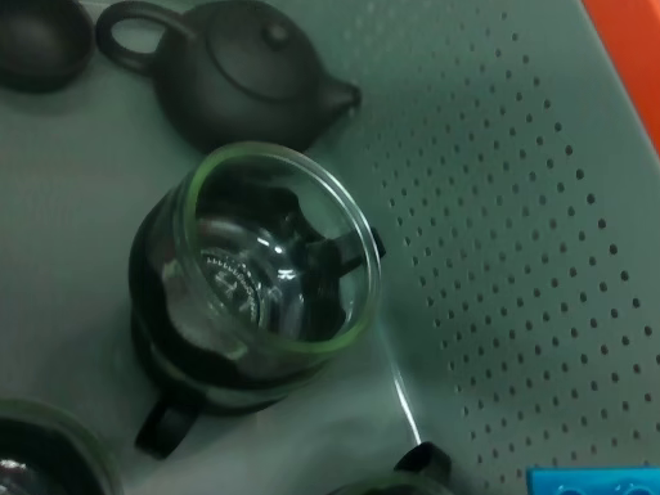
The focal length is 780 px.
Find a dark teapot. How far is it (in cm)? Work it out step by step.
Location: (238, 73)
Endpoints: (169, 117), (278, 12)
Apparent span = sqrt((278 - 169)^2 + (117 - 12)^2) = 151 px
Real span: about 6.9 cm
Depth = focal length * real span / apparent span = 780 * 6.9 / 151 = 35.6 cm
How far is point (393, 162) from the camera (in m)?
0.37
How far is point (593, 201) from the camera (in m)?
0.28
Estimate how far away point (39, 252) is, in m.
0.30
